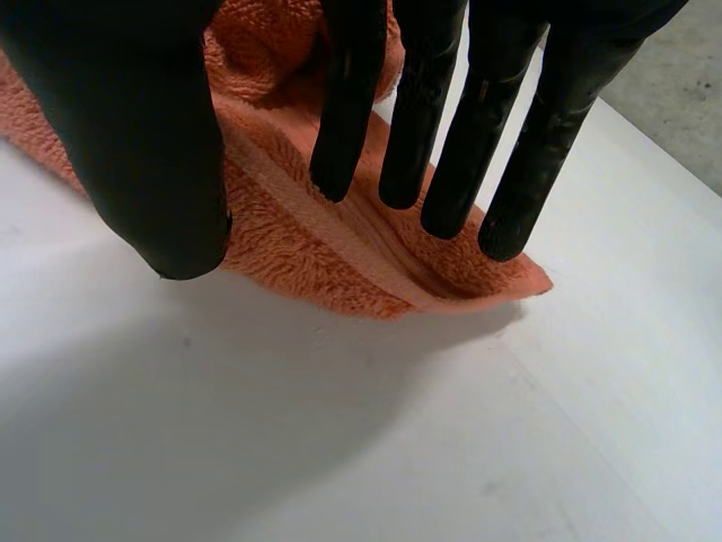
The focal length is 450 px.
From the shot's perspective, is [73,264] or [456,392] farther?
[456,392]

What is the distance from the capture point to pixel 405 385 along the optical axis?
5.33 inches

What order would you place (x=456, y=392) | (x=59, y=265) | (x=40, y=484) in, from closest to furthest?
(x=40, y=484), (x=59, y=265), (x=456, y=392)

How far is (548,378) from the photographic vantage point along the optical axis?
163 millimetres

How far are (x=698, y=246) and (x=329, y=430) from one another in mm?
361

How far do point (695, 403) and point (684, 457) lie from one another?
4.0cm

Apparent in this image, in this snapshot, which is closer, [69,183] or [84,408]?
[84,408]

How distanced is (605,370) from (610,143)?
33.2 centimetres

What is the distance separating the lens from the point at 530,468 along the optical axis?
0.450ft

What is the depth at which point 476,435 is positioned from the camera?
0.136 metres

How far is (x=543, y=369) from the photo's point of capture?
16.4cm

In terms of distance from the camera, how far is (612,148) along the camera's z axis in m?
0.424

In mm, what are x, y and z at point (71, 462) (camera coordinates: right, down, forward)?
(-61, 42, 94)

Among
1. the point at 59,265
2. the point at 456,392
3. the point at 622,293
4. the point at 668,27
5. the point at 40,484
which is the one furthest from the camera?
the point at 668,27

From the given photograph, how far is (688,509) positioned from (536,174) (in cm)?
13.6

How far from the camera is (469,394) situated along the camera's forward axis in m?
0.143

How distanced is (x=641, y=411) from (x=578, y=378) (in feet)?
0.107

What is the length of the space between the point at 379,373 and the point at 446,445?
1.12 inches

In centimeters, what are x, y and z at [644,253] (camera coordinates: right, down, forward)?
(18.5, -0.9, 28.3)

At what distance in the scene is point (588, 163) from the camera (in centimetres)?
35.2

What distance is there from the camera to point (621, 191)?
346 mm

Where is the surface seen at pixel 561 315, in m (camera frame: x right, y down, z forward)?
(0.089, 0.021, 0.192)
